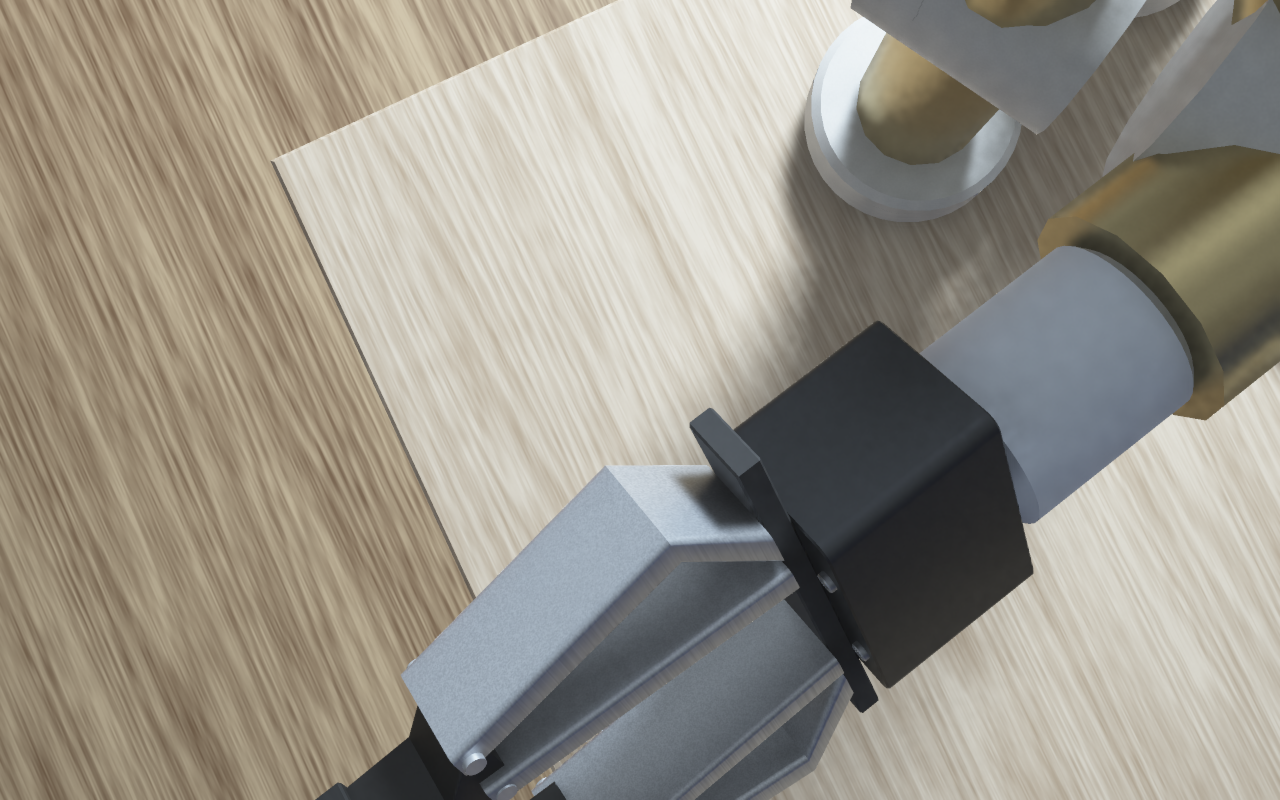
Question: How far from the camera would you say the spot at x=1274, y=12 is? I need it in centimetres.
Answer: 29.5 centimeters.

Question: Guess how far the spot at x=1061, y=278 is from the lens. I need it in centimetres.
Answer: 30.9 centimeters.

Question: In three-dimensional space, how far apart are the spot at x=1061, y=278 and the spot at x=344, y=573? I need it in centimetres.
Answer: 139.2 centimeters.

